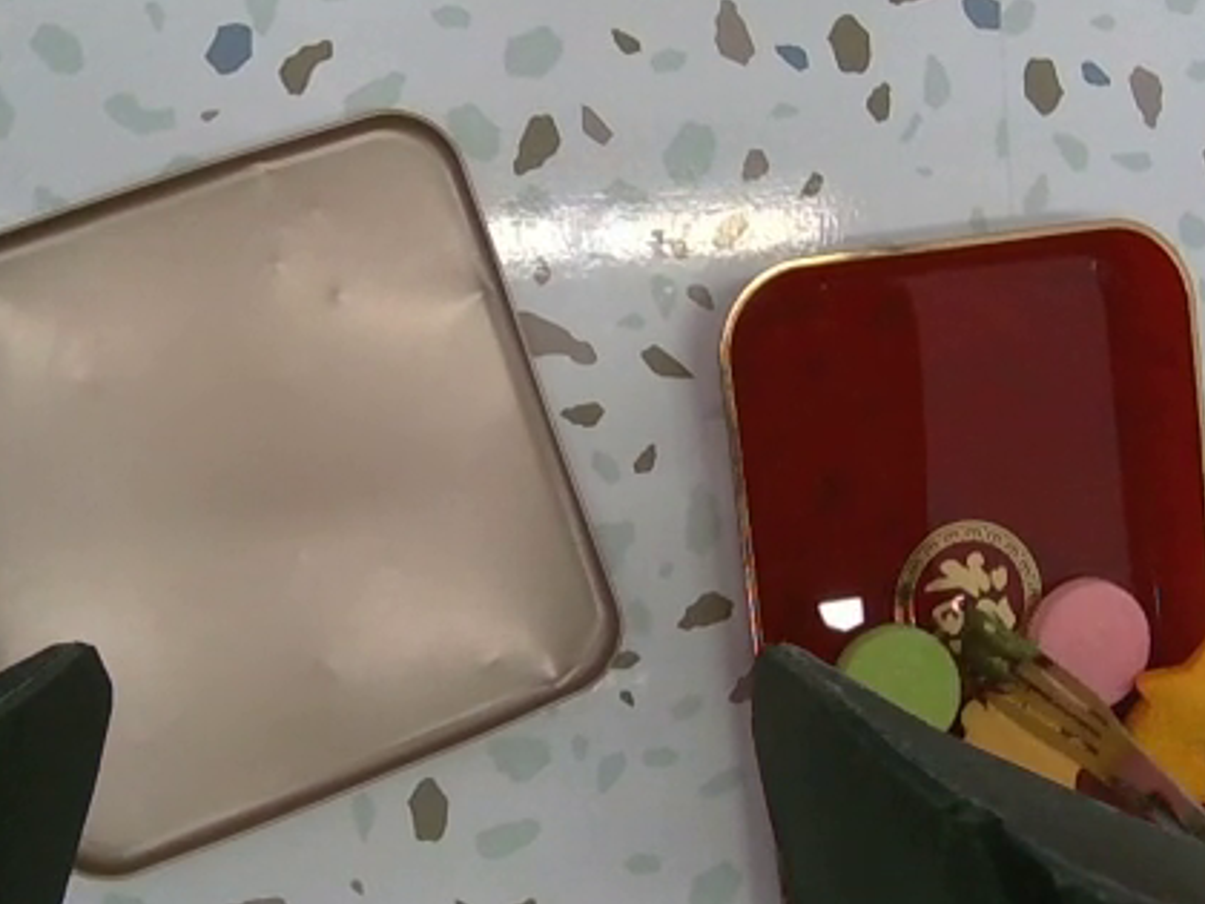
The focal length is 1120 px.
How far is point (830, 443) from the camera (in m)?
0.366
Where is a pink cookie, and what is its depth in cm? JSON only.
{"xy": [1088, 624], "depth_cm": 37.7}
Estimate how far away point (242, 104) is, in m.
0.329
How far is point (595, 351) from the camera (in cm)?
35.3
